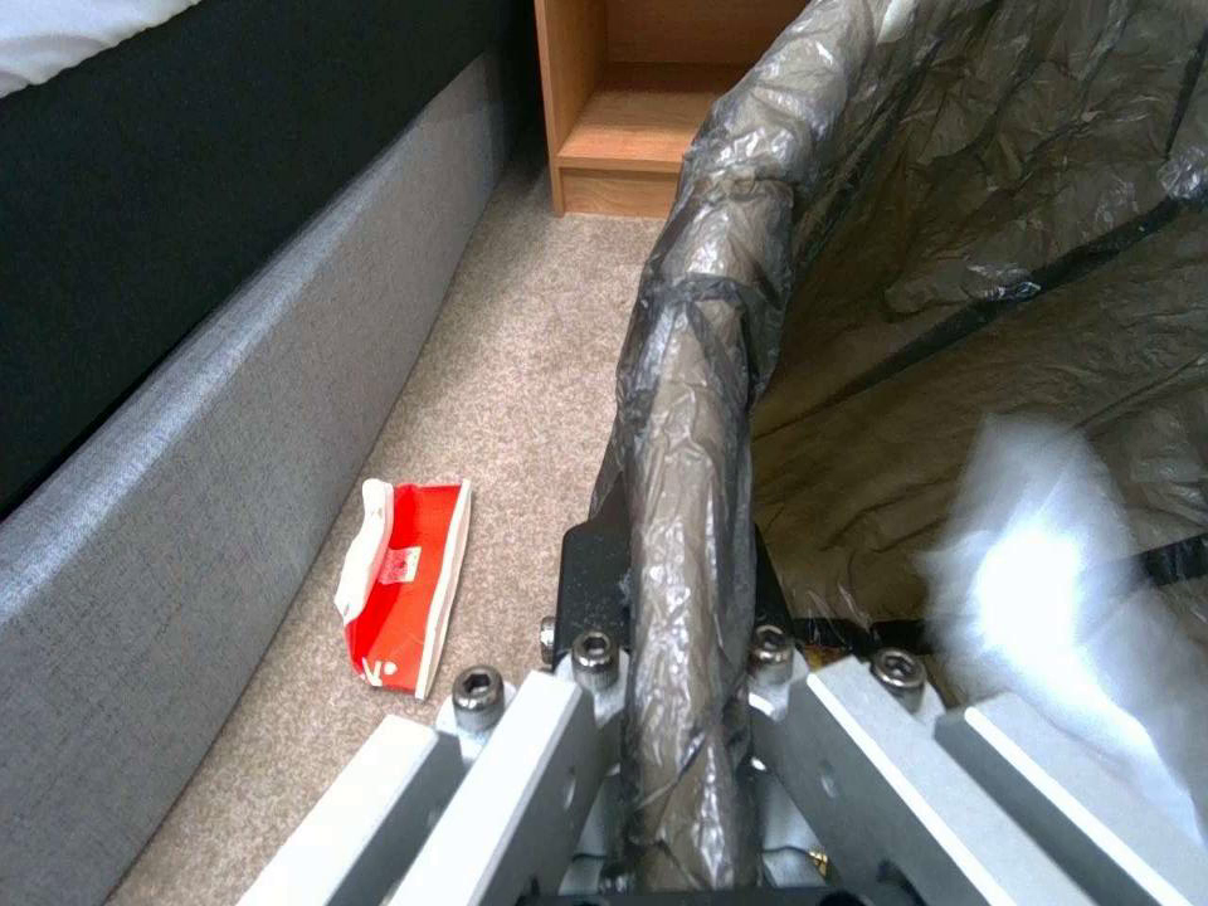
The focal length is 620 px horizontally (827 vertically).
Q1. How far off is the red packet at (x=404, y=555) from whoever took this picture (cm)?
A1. About 55.2 cm.

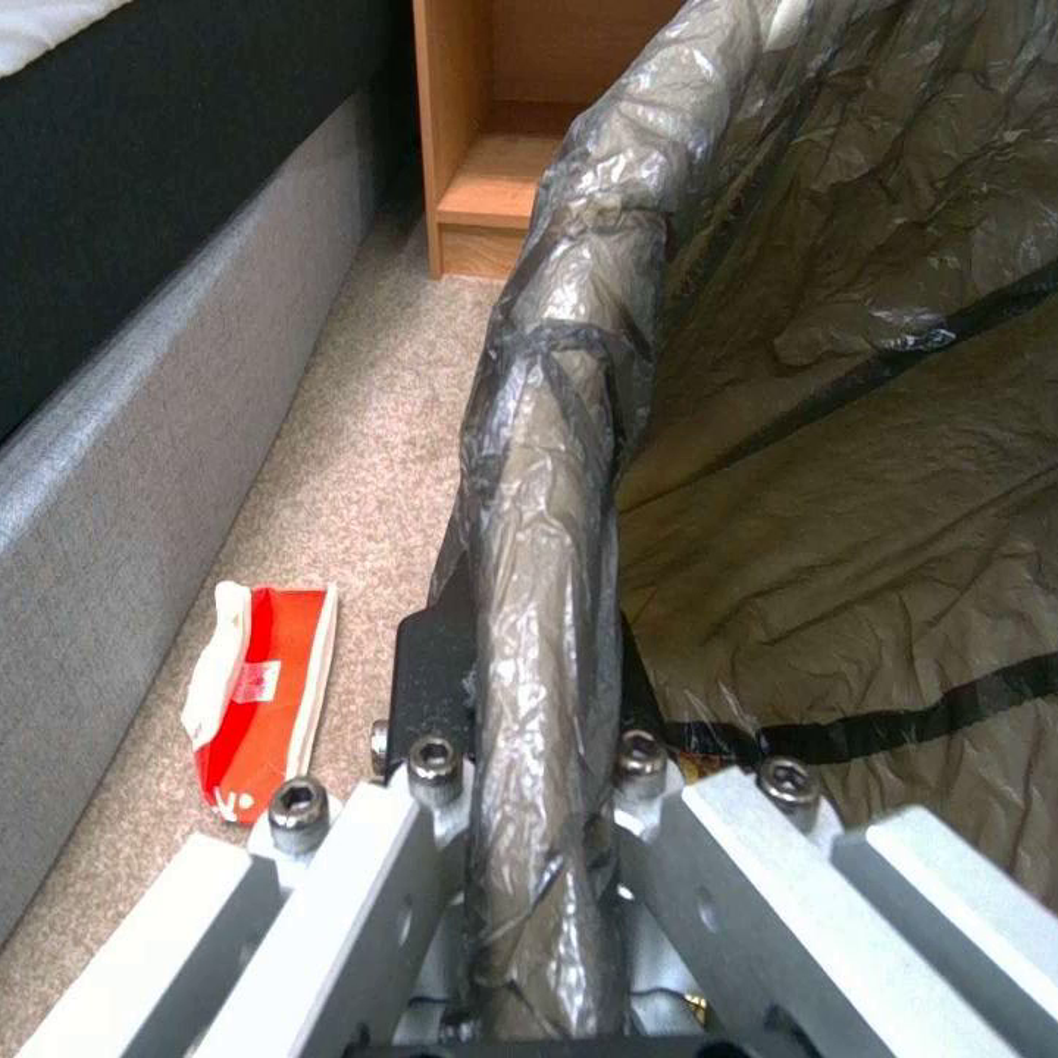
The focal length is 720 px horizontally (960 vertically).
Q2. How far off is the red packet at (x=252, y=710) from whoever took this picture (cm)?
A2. About 54.3 cm.

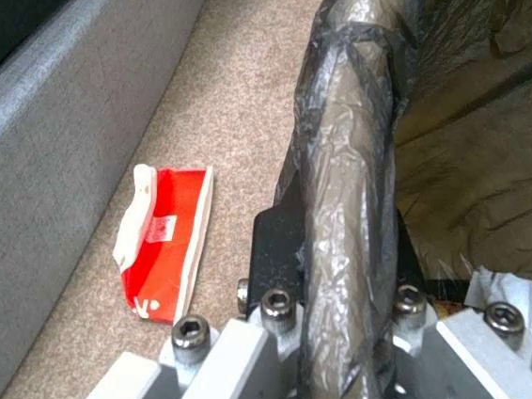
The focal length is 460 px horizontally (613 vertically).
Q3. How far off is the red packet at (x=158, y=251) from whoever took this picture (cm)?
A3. About 53.4 cm.

